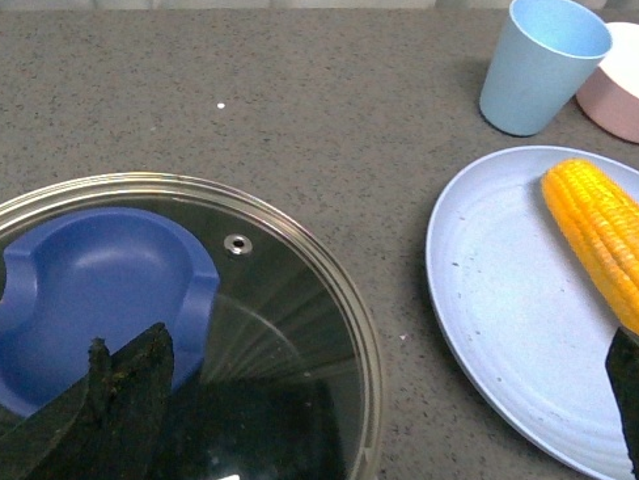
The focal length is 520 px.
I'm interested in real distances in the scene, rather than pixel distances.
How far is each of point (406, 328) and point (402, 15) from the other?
0.33 metres

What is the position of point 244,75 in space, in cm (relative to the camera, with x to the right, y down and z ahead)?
(-5.7, -12.5, 40.4)

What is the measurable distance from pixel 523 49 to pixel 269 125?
0.18m

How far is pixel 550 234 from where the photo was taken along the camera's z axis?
34.4 cm

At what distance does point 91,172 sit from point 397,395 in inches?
8.88

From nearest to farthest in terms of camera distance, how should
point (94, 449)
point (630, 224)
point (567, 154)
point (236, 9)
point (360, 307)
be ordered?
point (94, 449) → point (360, 307) → point (630, 224) → point (567, 154) → point (236, 9)

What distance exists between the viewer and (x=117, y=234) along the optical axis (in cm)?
14.5

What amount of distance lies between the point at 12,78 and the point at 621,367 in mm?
403

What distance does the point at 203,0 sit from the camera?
44.2cm

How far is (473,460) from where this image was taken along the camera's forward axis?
254 mm

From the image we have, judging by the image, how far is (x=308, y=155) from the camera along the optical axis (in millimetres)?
362

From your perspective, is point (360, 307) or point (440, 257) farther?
point (440, 257)

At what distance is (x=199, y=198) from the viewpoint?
0.21 meters

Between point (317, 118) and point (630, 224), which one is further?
point (317, 118)

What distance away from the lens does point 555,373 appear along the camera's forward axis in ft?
0.93

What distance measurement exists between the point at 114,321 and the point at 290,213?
19.8cm

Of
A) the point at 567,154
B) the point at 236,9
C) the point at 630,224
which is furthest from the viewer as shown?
the point at 236,9

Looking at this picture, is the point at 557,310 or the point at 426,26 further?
the point at 426,26

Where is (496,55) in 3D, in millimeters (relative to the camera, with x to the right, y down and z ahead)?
(132, -137, 384)

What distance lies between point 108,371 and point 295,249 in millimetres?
129

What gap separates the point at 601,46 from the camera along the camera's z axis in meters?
0.36

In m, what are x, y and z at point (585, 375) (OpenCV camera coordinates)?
(0.149, 0.076, 0.285)

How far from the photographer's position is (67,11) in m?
0.42
